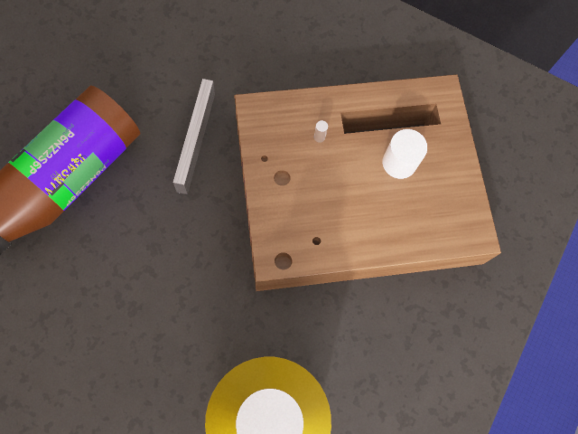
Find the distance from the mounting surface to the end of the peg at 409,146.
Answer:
3 cm
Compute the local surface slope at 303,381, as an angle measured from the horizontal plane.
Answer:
54°
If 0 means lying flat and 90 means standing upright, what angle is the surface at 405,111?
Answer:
90°
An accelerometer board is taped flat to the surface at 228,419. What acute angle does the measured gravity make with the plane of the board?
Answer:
36°
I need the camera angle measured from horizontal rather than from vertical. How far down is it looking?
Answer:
72°
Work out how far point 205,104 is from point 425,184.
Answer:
17 cm
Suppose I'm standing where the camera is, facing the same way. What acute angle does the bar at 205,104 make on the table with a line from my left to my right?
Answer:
78°
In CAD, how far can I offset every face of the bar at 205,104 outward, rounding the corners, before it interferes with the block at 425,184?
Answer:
2 cm
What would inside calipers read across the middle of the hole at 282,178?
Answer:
1 cm
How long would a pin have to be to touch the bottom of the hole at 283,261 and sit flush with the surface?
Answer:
1 cm
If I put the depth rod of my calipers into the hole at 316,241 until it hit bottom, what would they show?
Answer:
1 cm
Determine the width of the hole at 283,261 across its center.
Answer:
1 cm
